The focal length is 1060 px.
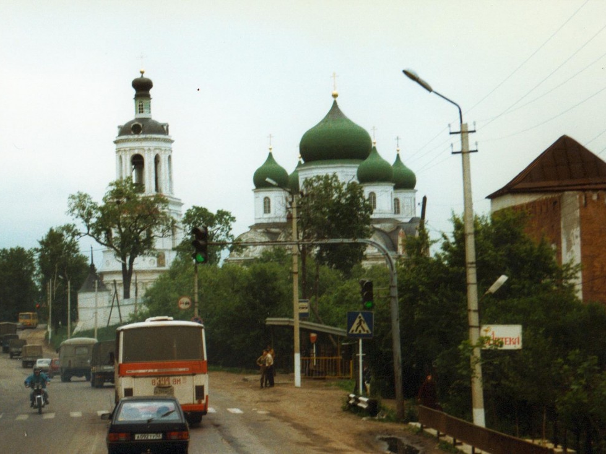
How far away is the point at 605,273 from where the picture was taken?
40.6 meters

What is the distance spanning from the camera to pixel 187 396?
79.0 ft

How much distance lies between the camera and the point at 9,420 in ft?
89.6

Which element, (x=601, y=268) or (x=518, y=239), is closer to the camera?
(x=518, y=239)

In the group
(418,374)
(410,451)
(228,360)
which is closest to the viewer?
(410,451)

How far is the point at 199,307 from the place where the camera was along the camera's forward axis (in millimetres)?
60532

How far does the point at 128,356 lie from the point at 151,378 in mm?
754

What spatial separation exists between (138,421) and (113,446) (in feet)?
1.77

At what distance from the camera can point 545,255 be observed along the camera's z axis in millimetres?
33242

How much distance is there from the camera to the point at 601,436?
65.5 ft

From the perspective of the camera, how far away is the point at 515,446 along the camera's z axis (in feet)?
52.9

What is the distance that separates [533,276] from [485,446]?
1607cm

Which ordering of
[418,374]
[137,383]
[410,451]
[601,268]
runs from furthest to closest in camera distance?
[601,268] → [418,374] → [137,383] → [410,451]

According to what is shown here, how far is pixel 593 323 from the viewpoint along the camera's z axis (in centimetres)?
2807

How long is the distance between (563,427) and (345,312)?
31.2 meters

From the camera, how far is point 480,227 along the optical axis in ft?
109

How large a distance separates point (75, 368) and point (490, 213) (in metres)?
25.6

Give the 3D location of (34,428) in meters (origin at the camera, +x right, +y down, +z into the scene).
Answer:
(-6.24, 4.68, 24.54)

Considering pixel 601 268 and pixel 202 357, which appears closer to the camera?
pixel 202 357

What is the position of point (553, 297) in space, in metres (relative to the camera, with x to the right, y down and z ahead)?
(6.65, 1.89, 28.28)

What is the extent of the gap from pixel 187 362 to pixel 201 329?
90cm

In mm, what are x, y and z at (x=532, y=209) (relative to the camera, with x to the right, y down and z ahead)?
(9888, -733, 45769)
